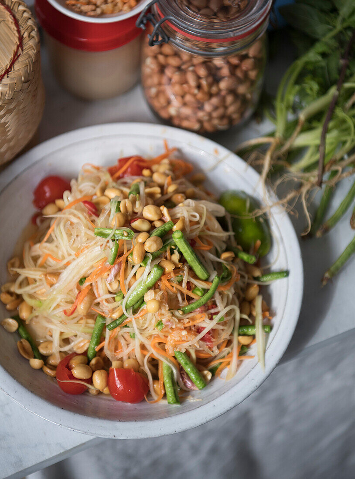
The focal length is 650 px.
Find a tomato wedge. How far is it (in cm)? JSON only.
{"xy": [127, 386], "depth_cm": 47.9}
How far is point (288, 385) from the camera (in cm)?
66.9
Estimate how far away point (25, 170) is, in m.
0.528
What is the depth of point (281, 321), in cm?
50.3
